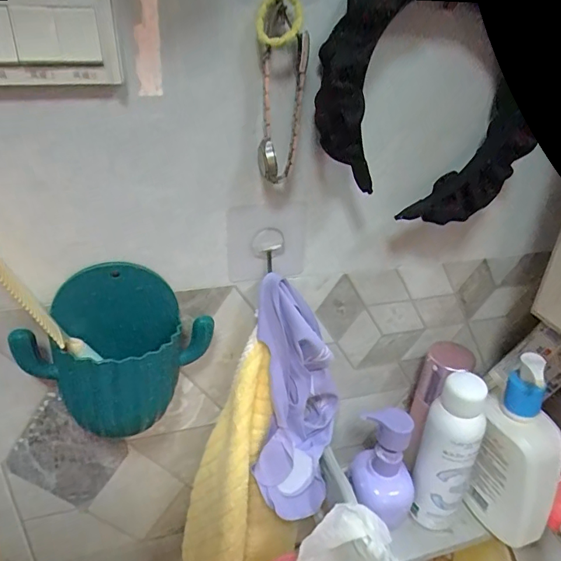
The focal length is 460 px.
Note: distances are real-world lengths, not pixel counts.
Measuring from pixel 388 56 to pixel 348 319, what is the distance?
225 mm

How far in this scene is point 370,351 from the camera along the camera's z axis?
1.498 ft

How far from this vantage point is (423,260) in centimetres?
42.1

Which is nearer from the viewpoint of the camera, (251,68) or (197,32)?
(197,32)

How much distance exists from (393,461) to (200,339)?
0.714ft

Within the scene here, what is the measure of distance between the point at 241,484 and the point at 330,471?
8.7 cm

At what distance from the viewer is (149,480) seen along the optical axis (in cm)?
44.6

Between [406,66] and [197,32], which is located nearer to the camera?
[197,32]

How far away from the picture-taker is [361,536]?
1.218ft

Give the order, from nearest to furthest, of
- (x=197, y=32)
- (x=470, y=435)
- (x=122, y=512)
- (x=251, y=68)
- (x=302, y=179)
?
(x=197, y=32)
(x=251, y=68)
(x=302, y=179)
(x=470, y=435)
(x=122, y=512)

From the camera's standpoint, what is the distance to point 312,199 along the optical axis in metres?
0.352

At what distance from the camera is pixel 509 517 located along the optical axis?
1.400 feet

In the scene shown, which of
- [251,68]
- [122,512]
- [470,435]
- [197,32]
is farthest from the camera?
[122,512]

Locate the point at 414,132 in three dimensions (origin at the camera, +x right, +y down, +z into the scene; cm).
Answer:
(10.0, -11.0, 34.1)

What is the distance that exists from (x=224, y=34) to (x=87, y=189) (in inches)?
5.21

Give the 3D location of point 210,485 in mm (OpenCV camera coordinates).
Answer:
(-64, 188, 419)

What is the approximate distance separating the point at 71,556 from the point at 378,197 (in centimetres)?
45.7

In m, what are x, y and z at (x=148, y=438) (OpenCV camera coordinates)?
(-0.121, 0.146, 0.420)

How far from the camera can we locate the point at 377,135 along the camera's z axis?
329 millimetres

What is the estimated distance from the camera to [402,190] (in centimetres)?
36.8

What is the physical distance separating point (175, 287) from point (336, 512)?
0.227 metres

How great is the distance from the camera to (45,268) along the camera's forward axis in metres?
0.315

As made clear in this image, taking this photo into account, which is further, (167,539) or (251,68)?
(167,539)
